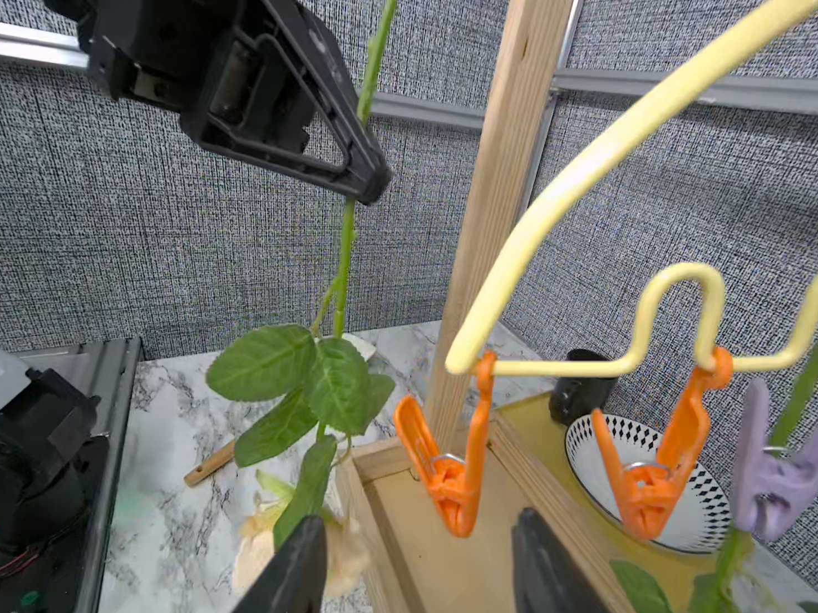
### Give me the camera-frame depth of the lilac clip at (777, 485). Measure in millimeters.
109 millimetres

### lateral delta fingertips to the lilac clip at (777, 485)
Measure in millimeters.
104 millimetres to the right

